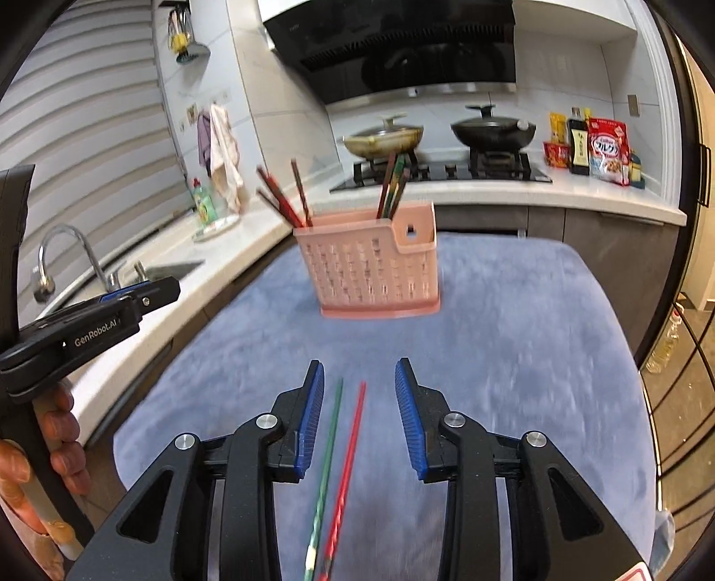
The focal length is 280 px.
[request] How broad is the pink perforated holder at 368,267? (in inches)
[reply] 7 inches
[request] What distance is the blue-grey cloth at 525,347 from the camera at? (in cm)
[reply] 30 centimeters
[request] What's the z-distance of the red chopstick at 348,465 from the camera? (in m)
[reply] 0.23 meters
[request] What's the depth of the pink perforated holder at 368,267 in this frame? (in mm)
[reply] 362 millimeters
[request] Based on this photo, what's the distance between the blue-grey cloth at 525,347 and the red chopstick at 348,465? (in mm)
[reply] 246 millimeters
